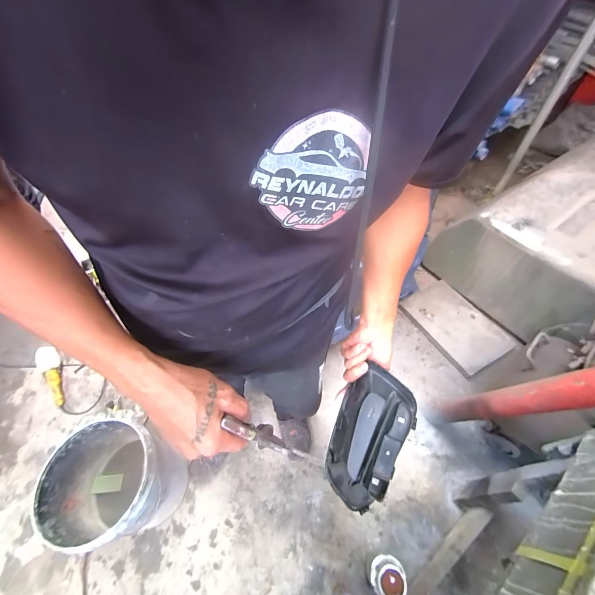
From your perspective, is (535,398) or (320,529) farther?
(320,529)

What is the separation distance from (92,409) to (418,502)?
1.288m

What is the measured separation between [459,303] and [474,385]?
1.276 feet

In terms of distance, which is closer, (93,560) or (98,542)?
(98,542)

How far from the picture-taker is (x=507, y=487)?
28.71 inches

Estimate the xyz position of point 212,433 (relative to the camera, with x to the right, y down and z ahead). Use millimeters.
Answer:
(-85, 135, 286)

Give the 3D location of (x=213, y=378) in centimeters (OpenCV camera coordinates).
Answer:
(-8.9, 8.6, 30.4)

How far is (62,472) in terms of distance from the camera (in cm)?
81.1

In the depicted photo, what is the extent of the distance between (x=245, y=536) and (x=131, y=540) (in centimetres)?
37.2

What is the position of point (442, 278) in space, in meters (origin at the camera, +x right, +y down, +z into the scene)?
(0.726, -0.095, 1.436)

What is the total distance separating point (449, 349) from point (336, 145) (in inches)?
51.14

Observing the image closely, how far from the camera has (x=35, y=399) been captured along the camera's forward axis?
119.6 centimetres

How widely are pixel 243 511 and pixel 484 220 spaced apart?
4.671ft

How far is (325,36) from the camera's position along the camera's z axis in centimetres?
13.3

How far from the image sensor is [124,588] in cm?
87.2

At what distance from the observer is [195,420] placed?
0.280 m

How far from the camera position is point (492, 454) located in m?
1.031

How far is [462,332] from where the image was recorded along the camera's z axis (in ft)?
4.253

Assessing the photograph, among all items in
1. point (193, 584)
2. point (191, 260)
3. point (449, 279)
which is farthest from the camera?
point (449, 279)

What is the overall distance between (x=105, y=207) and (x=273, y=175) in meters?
0.113

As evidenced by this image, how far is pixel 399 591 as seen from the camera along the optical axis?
2.385ft

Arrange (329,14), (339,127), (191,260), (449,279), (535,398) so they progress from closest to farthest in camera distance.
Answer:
1. (329,14)
2. (339,127)
3. (191,260)
4. (535,398)
5. (449,279)

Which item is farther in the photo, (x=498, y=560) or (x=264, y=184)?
(x=498, y=560)
